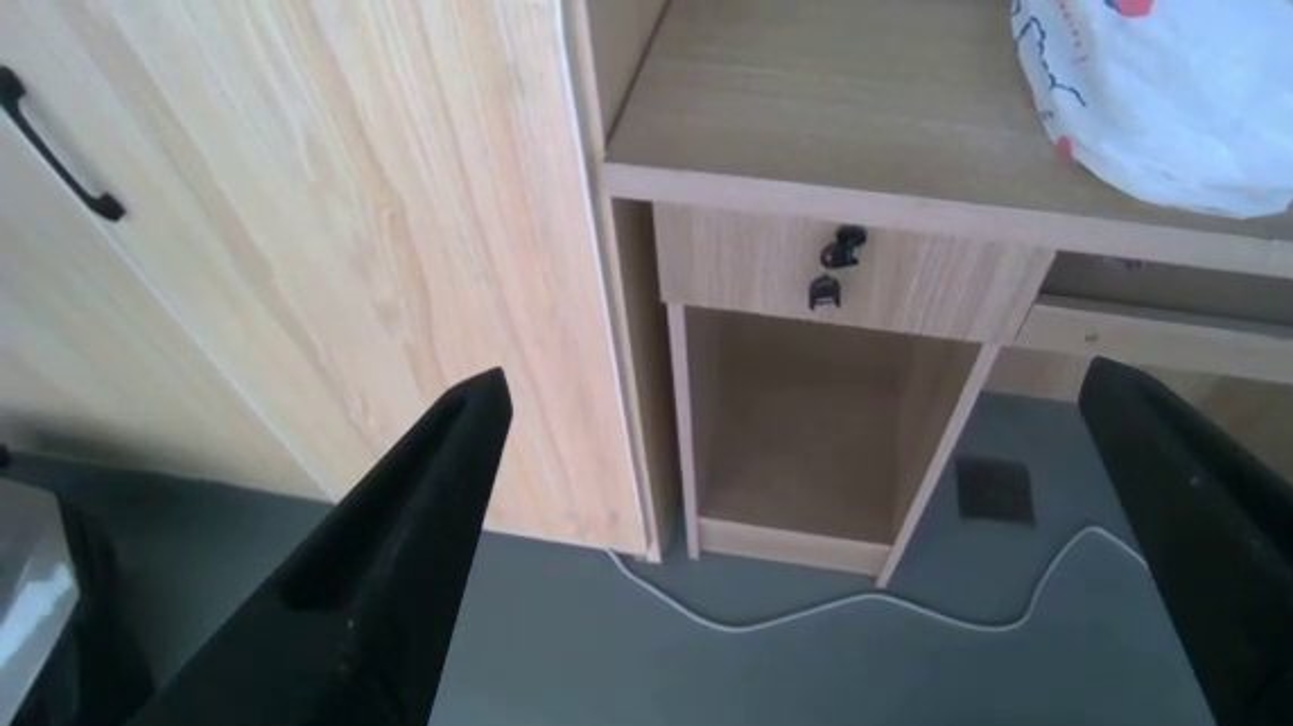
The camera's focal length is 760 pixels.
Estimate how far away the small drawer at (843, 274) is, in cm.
59.3
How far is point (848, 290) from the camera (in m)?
0.599
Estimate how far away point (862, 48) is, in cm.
61.2
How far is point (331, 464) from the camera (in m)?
0.976
